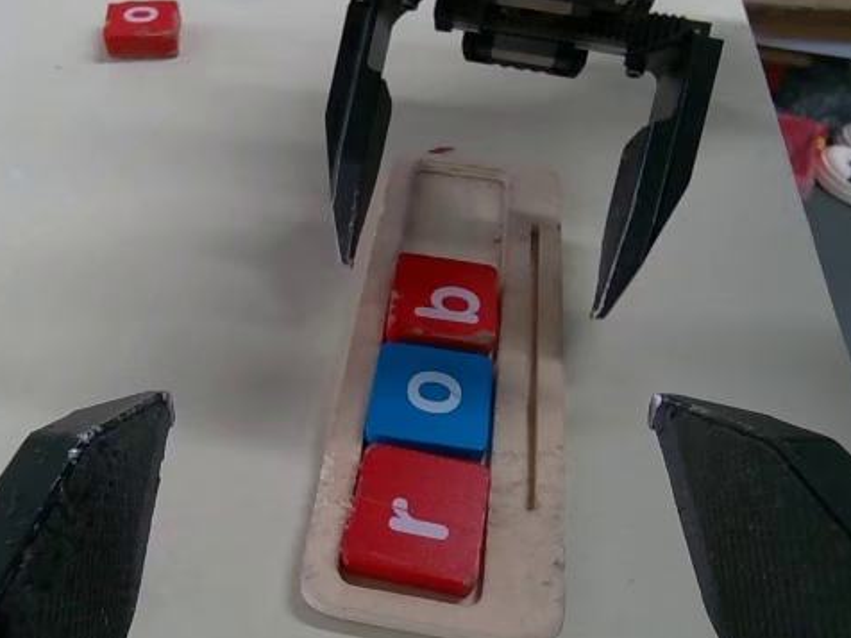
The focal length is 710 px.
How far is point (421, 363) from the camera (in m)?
0.184
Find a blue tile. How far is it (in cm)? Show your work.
Position in the image: (429, 401)
Opposite edges: (372, 390), (490, 408)
Apparent size = √((490 - 372)² + (408 - 390)²) = 119 px
True size ≈ 3.0 cm
Depth = focal length · true size / apparent size = 710 · 3.0 / 119 = 17.9 cm
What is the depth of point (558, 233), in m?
0.222
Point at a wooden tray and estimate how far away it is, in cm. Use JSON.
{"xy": [494, 217], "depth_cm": 23.2}
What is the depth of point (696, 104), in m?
0.169
